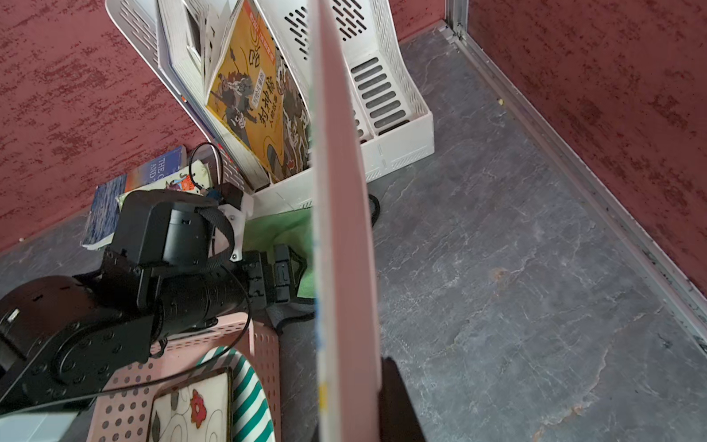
> depth of the point at (530, 107)
Answer in a sentence.
I'd say 51.0 cm.
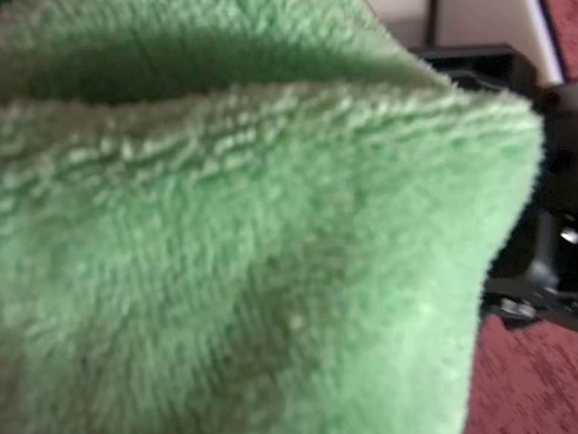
> depth of the point at (204, 68)
Answer in a sentence.
I'd say 6.2 cm.
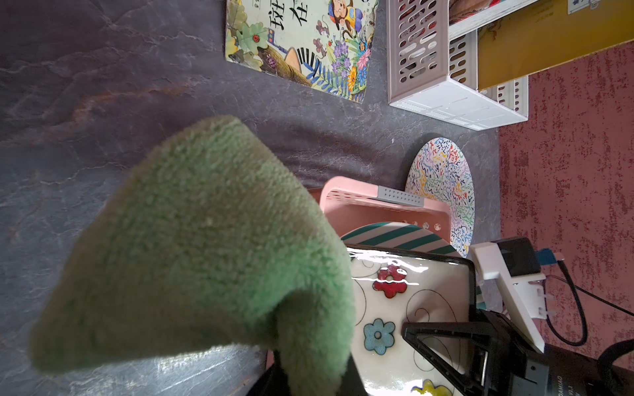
> depth of the point at (476, 82)
Answer in a sentence.
I'd say 31.7 cm.
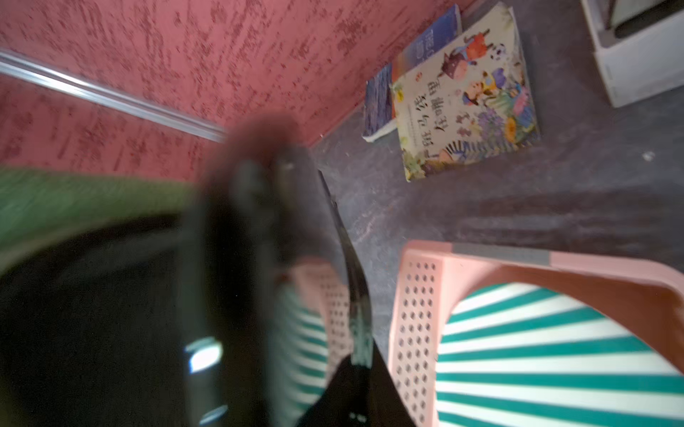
> depth of the point at (469, 215)
Answer in a sentence.
I'd say 32.5 cm.
